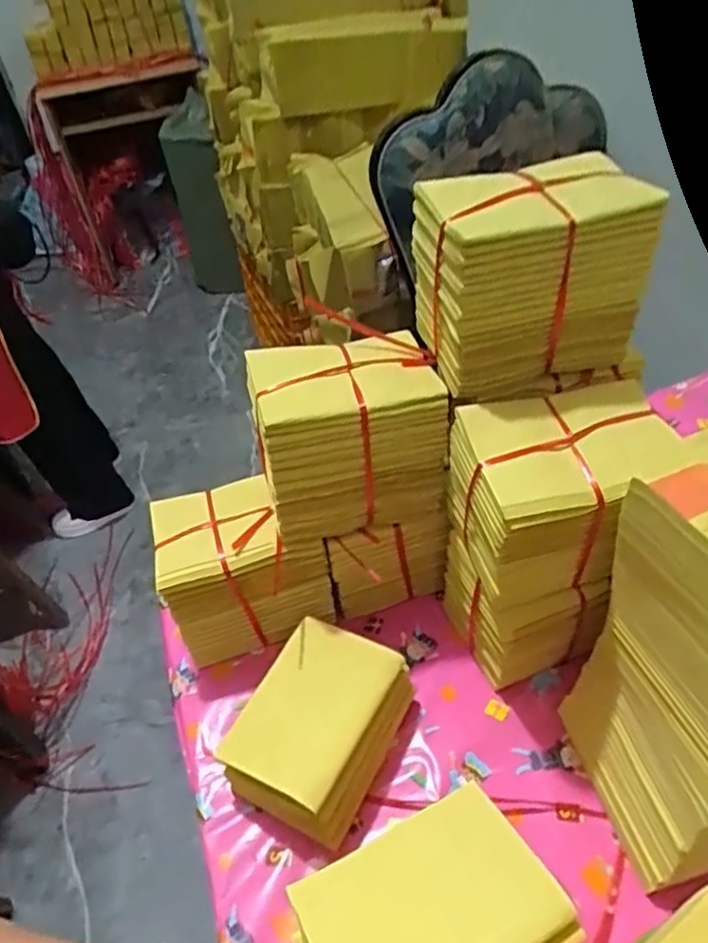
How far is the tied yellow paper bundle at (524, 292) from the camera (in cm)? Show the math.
Edges: (411, 245), (657, 245)
Real size ≈ 20.8 cm
Size in pixels = 657 - 411 = 246 px
Focal length ≈ 660 px
Distance = focal length * real size / size in pixels = 660 * 20.8 / 246 = 55.8 cm
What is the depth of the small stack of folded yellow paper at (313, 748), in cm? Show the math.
Edges: (365, 638), (269, 815)
Real size ≈ 18.9 cm
Size in pixels = sqrt((365 - 269)^2 + (815 - 638)^2) = 201 px
Distance = focal length * real size / size in pixels = 660 * 18.9 / 201 = 62.1 cm
